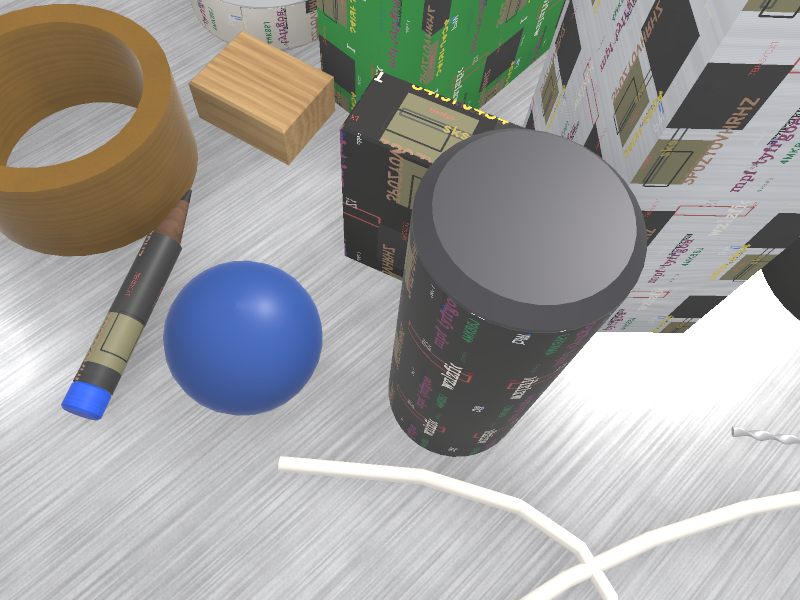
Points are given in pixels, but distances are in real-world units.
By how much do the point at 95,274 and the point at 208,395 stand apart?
99 mm

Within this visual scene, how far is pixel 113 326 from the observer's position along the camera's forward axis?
9.75 inches

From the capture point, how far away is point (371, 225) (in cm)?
25.1

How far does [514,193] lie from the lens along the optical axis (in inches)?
5.54

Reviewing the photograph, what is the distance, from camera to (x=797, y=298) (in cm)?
27.8

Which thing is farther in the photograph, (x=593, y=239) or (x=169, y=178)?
(x=169, y=178)

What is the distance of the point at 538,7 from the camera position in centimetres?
29.7

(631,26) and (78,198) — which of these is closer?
(631,26)

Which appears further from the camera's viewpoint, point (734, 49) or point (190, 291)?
point (190, 291)

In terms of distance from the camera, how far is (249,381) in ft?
0.691

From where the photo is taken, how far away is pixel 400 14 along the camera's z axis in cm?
24.2

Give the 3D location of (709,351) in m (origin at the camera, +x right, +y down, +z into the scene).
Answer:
(0.134, 0.022, 0.275)

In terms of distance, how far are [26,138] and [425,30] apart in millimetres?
198

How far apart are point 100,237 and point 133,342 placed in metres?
0.051

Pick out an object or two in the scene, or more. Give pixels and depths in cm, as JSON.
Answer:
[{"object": "marker", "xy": [127, 317], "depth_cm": 25.0}, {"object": "ball", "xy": [242, 338], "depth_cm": 20.7}]

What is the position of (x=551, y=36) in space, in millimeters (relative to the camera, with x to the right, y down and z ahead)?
(80, -139, 336)

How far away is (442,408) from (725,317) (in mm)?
160

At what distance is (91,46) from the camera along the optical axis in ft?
0.923
